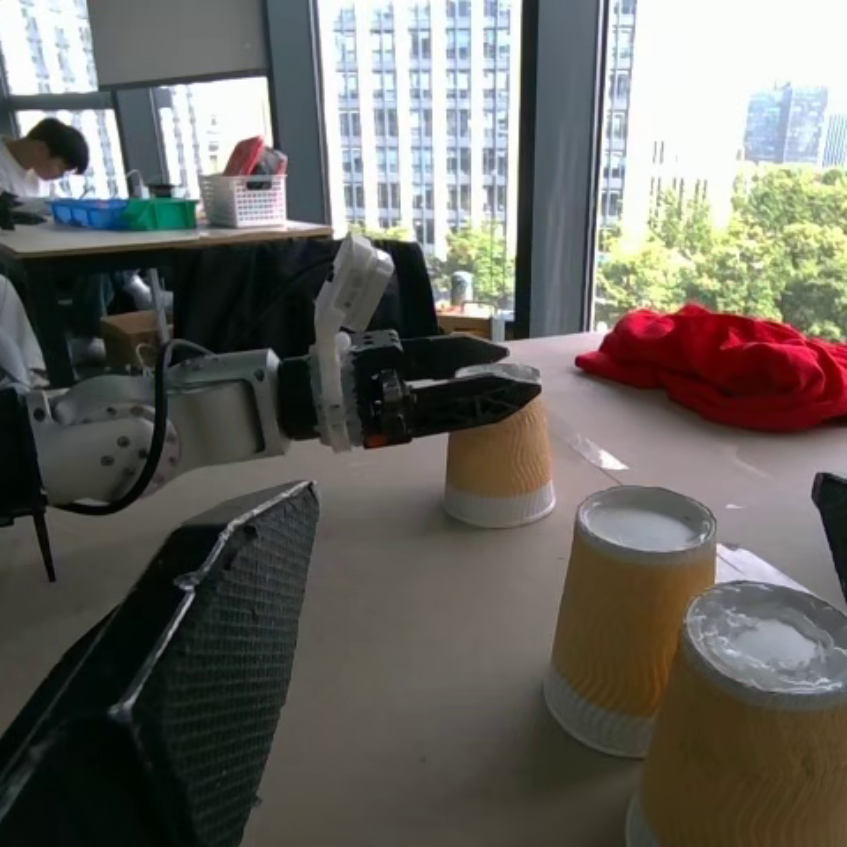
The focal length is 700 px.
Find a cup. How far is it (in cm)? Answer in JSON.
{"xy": [641, 560], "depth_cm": 24.6}
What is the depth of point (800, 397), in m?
0.57
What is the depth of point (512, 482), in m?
0.41
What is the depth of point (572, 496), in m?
0.46
